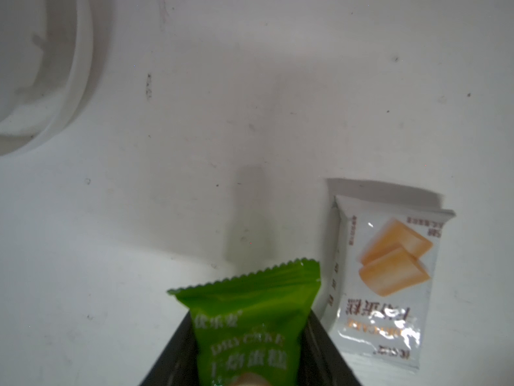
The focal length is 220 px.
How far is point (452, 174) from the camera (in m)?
0.104
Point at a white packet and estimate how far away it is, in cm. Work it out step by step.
Position in the image: (385, 257)
Endpoints: (374, 356), (395, 204)
Span in pixels = sqrt((395 - 374)^2 + (356 - 204)^2) = 153 px
Actual span ≈ 6.9 cm
Depth = focal length * actual span / span in pixels = 220 * 6.9 / 153 = 9.9 cm
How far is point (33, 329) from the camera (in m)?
0.134
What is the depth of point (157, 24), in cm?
11.0
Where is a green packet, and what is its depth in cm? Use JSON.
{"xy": [250, 311], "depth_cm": 7.0}
